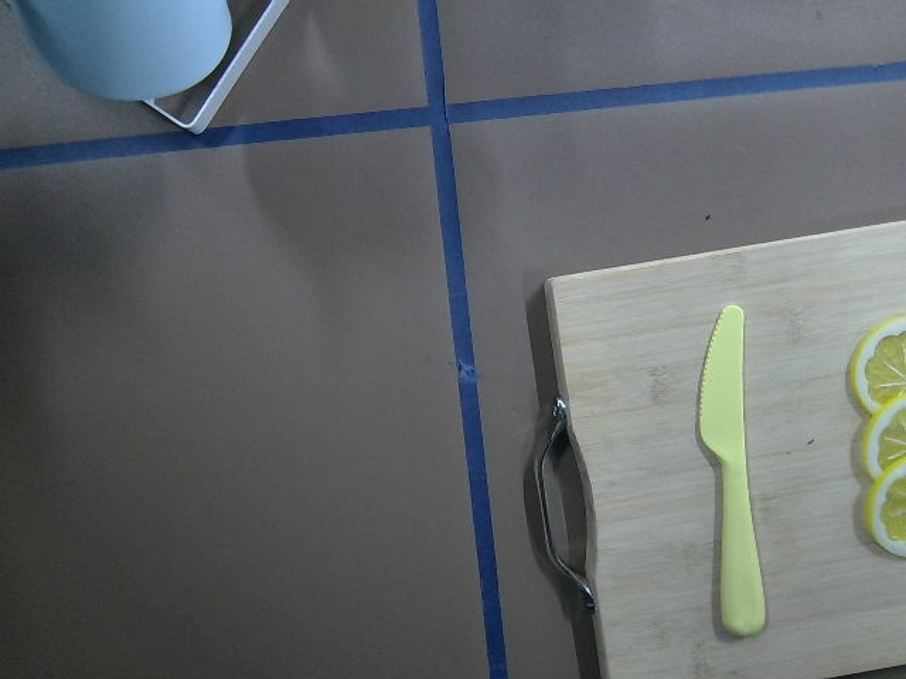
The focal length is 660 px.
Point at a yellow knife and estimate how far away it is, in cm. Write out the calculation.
Pixel: (722, 410)
Edge pixels: (718, 319), (740, 635)
Apparent size = √((740 - 718)² + (635 - 319)²) = 317 px
Physical size ≈ 16.9 cm
Distance = focal length × physical size / apparent size = 660 × 16.9 / 317 = 35.2 cm
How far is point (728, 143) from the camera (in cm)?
35.0
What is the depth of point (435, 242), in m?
0.346
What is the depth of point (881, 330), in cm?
34.3
